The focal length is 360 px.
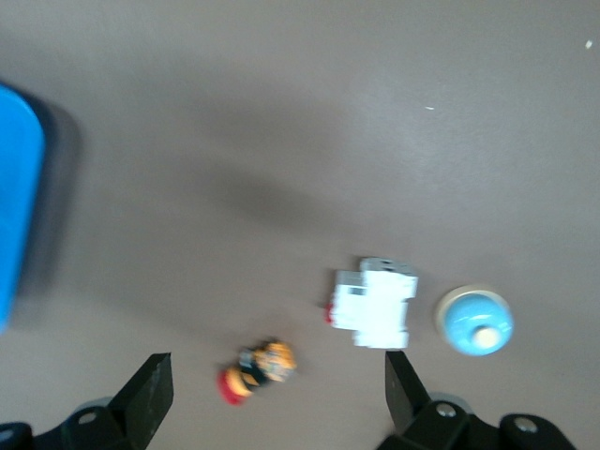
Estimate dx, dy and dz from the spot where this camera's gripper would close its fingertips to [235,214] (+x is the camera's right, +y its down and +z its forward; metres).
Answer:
(-0.054, -0.072, 0.189)

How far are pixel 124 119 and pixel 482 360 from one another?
1.396 feet

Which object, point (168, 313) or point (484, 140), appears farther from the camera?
point (168, 313)

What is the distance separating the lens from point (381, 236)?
0.345 metres

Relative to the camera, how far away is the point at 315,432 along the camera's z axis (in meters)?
0.412

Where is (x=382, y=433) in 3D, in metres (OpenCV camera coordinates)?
(0.090, 0.232, 0.404)

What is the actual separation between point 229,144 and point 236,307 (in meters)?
0.166

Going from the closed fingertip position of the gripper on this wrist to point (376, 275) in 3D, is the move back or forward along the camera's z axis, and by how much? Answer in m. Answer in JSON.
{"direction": "forward", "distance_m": 0.155}

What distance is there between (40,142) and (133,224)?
0.106m

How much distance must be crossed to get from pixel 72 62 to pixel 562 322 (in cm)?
52.3

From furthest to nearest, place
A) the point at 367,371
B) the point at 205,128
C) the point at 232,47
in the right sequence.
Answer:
the point at 367,371
the point at 205,128
the point at 232,47

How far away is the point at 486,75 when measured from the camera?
0.300 meters

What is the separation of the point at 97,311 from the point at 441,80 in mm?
417

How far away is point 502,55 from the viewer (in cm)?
29.4

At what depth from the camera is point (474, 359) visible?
369mm

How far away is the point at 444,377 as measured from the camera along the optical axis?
37.8 cm

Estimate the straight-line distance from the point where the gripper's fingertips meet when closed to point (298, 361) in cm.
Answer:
24.2

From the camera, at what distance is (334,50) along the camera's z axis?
1.003ft

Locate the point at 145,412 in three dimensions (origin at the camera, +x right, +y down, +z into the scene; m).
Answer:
(-0.054, 0.064, 0.124)

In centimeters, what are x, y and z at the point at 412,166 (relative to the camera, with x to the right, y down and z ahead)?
(9.8, -5.4, 32.5)

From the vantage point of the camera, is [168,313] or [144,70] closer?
[144,70]

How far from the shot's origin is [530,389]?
0.372 metres

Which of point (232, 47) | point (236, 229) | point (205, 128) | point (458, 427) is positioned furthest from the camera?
point (236, 229)

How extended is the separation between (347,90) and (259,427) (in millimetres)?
378

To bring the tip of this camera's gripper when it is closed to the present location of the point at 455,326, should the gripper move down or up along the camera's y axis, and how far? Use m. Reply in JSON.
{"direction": "down", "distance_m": 0.032}

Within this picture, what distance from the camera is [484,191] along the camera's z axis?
32.4cm
